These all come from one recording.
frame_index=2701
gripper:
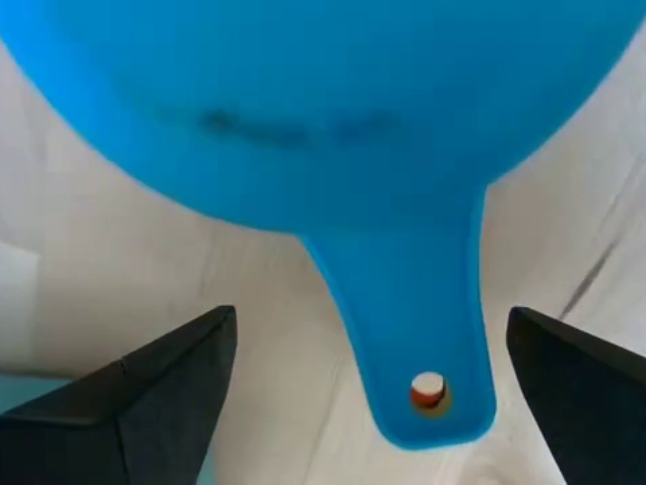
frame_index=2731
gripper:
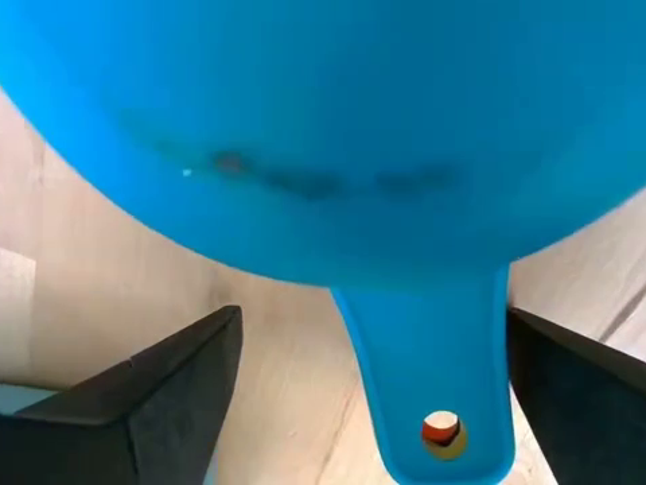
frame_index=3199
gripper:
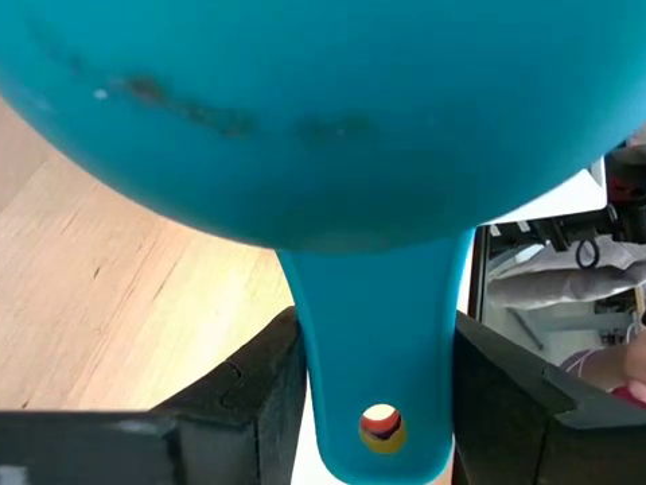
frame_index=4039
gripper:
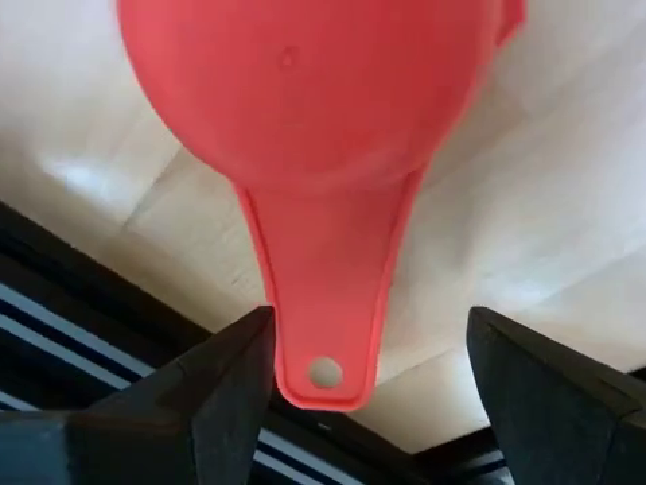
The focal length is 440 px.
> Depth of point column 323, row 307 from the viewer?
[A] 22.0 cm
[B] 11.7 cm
B
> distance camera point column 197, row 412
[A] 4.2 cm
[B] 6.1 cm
B
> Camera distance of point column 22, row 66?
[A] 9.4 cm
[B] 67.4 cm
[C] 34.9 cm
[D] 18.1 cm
A
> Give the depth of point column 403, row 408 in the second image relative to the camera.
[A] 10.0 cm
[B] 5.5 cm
A
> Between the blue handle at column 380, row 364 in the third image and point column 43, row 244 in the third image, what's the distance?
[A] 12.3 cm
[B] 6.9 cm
A
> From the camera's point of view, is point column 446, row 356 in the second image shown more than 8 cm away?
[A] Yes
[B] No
A
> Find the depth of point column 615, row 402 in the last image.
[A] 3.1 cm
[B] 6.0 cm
B
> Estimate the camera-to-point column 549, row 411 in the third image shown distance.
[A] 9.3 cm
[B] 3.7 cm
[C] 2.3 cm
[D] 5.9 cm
D
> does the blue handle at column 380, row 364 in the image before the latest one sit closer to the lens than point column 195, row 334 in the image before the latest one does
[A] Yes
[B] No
A
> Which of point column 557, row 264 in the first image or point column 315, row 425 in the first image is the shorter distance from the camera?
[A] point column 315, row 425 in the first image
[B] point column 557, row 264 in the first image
B
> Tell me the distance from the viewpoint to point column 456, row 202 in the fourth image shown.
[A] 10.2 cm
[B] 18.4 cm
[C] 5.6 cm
A
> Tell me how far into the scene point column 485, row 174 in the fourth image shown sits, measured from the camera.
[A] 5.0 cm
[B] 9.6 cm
B
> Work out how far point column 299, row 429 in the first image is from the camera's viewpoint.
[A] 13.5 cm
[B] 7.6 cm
A
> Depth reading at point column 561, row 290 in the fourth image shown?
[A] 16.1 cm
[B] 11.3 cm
B
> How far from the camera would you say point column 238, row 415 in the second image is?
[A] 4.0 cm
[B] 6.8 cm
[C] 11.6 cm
C
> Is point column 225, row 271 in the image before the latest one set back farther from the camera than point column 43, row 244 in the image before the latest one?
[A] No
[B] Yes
B
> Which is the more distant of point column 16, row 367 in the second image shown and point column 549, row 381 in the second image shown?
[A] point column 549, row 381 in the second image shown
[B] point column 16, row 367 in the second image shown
B
